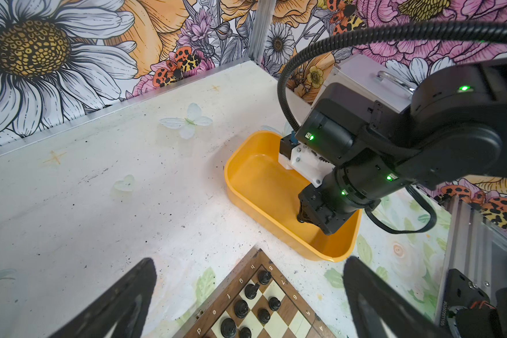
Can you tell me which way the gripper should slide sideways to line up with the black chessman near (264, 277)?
right
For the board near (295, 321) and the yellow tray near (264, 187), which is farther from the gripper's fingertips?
the yellow tray
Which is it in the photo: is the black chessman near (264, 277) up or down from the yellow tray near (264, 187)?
down
